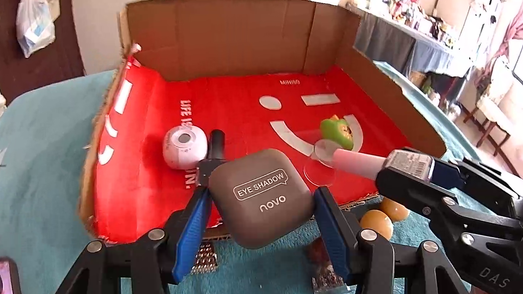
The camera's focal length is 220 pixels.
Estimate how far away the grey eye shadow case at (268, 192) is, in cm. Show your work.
True span ~ 4.7 cm
Opposite edges: (221, 216), (301, 176)
Apparent span = sqrt((301 - 221)**2 + (216 - 176)**2) = 89 px
Distance from the camera = focal length * true span / apparent span = 220 * 4.7 / 89 = 11.6 cm
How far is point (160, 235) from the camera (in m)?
0.074
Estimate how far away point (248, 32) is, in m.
0.312
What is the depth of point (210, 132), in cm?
24.1
